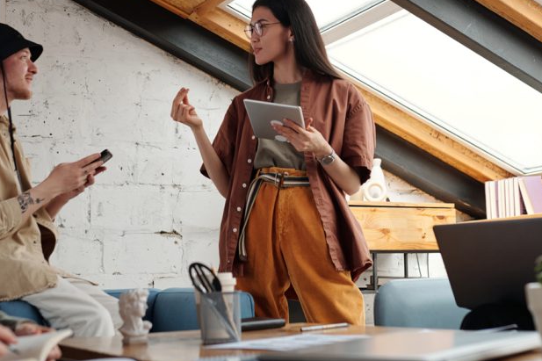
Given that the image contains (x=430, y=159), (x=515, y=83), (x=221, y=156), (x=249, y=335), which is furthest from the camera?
(x=430, y=159)

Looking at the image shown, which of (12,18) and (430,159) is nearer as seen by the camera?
(12,18)

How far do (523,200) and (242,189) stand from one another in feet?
6.61

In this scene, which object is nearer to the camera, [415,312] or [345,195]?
[415,312]

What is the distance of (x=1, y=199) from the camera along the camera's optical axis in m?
2.46

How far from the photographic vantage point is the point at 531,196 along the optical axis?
4.13 meters

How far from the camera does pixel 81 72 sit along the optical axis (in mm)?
4034

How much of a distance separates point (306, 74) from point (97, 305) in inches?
37.8

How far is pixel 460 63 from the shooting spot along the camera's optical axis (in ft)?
12.5

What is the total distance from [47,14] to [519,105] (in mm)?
2261

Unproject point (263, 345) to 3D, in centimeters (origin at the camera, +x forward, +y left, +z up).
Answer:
(137, 1, -26)

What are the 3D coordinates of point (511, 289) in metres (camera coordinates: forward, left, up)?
(1.72, -0.48, -0.22)

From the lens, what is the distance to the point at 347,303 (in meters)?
2.50

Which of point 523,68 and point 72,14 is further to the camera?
point 72,14

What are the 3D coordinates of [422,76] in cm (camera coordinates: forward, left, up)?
(399, -71, 49)

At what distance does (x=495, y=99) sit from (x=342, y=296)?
1.81 m

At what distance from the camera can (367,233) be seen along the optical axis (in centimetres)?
416

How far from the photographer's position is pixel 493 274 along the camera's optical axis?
174 cm

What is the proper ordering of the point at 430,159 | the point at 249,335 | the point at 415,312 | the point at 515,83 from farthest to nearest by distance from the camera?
the point at 430,159 → the point at 515,83 → the point at 415,312 → the point at 249,335

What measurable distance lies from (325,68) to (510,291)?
1.11m

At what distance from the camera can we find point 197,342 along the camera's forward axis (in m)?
1.59

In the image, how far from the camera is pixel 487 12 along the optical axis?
3212 mm

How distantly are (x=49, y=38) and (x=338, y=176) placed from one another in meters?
2.05
